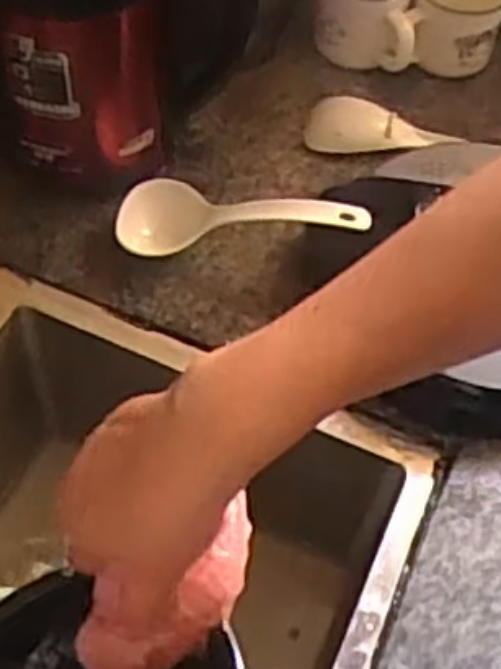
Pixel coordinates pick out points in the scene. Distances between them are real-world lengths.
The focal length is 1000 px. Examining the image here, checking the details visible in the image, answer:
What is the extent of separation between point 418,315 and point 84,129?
39.7 cm

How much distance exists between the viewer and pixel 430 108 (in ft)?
2.912

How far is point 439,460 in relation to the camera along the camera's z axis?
2.258ft

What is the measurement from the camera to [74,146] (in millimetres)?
729

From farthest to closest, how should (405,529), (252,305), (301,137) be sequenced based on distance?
1. (301,137)
2. (252,305)
3. (405,529)

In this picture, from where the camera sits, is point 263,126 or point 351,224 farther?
point 263,126

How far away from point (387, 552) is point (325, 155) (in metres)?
0.337

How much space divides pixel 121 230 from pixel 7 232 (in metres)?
0.087

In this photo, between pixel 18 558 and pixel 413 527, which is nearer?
pixel 413 527

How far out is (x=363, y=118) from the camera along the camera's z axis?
0.842 m

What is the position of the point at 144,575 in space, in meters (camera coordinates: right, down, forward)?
(-0.048, 0.109, 0.461)

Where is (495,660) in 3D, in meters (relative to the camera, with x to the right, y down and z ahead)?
(0.146, 0.194, 0.614)

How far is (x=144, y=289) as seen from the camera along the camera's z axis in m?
0.744

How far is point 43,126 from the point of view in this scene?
71.3 cm

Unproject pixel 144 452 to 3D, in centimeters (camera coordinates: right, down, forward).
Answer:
(-4.5, 5.0, 42.9)

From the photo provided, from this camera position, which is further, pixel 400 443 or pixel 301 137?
pixel 301 137

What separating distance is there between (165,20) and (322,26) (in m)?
0.166

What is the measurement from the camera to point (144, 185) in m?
0.760

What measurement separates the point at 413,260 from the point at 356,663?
0.316m

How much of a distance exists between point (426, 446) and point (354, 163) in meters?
0.254

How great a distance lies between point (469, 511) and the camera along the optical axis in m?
0.664

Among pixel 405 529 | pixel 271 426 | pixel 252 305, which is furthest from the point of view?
pixel 252 305

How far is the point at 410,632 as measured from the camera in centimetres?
62.1
